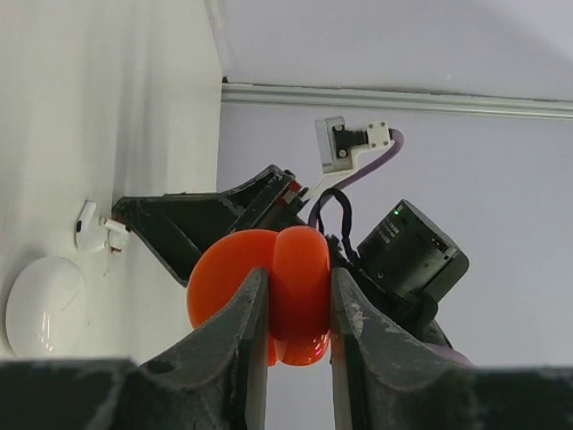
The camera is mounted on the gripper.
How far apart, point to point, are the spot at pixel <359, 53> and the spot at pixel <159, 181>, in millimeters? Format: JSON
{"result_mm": 489}
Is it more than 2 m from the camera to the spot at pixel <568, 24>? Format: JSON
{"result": false}
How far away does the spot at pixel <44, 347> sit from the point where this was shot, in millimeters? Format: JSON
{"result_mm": 198}
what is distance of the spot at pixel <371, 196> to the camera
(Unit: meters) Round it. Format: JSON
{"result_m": 0.90}
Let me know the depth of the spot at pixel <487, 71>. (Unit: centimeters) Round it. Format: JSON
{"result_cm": 81}
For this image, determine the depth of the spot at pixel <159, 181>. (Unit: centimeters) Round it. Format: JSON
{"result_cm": 44}
